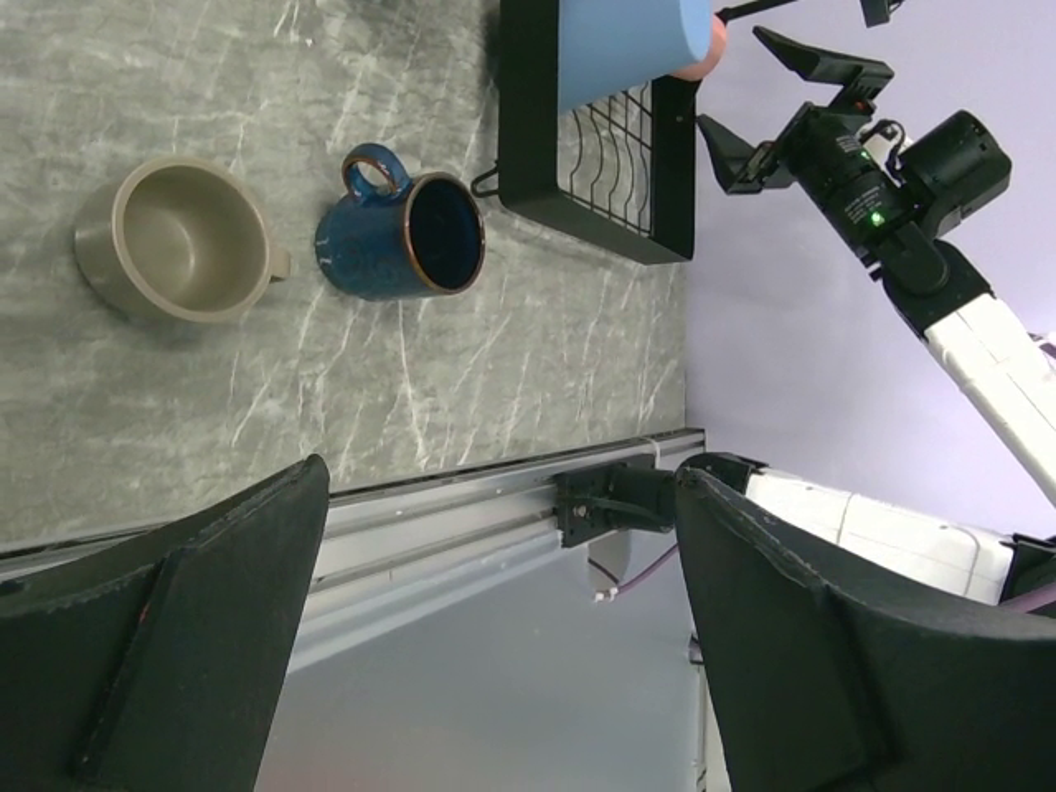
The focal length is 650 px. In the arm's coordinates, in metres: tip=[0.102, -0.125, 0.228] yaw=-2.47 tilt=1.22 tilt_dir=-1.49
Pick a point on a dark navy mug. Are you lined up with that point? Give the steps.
Dark navy mug: pixel (405, 240)
Spot straight below the gripper: (76, 439)
Error right in the picture: about 0.112 m
Error up in the picture: about 0.099 m
Picture right, in the arm's axes = (cos(yaw), sin(yaw)) = (cos(-2.47), sin(-2.47)) = (-0.783, -0.622)
Picture up, in the arm's axes = (-sin(yaw), cos(yaw)) = (0.622, -0.783)
Move = error right * picture right + error up * picture up = 0.112 * (-0.783, -0.622) + 0.099 * (0.622, -0.783) = (-0.026, -0.147) m
Target = tip + move = (0.102, -0.125) + (-0.026, -0.147) = (0.076, -0.272) m
Length of the move = sqrt((-0.026)^2 + (-0.147)^2) = 0.149 m
Lined up (within 0.02 m)? 0.149 >= 0.02, so no
